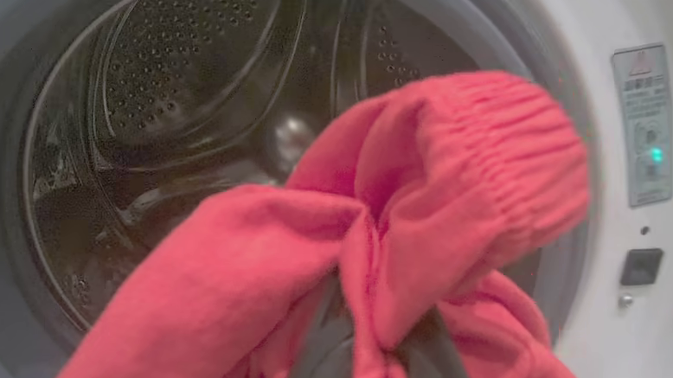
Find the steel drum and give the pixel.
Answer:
[186,105]

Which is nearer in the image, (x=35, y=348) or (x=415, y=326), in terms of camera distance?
(x=415, y=326)

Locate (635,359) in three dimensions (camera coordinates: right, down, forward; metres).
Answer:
(0.182, 0.104, 0.233)

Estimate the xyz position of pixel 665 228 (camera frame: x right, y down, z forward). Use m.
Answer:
(0.177, 0.021, 0.208)

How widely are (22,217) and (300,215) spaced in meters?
0.229

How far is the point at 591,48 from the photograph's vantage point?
0.583 ft

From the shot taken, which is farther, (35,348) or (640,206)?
(35,348)

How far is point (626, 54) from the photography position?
0.178 m

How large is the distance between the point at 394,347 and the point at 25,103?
219 millimetres

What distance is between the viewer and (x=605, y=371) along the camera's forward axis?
23.9cm

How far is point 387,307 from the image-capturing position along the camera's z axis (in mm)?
84

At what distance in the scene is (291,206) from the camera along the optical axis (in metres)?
0.099

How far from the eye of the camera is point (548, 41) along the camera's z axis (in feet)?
0.582

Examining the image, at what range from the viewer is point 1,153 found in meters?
0.217

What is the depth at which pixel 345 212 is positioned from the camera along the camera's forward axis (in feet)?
0.319

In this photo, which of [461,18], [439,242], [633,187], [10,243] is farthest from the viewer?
[10,243]

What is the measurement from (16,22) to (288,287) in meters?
0.156

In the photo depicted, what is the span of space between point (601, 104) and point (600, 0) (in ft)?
0.146
